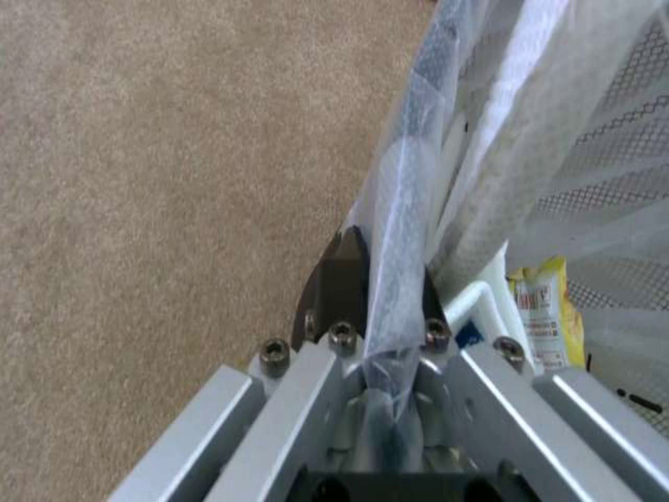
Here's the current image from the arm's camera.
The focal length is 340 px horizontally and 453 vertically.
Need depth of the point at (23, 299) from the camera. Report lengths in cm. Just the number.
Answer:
29.7
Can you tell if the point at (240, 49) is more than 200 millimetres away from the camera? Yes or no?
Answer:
Yes.
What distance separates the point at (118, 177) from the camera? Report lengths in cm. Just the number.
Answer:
34.8
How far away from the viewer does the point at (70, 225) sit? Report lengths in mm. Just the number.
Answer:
324
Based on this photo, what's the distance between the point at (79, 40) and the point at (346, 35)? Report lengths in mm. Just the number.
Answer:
329
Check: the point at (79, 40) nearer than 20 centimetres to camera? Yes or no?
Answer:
No.
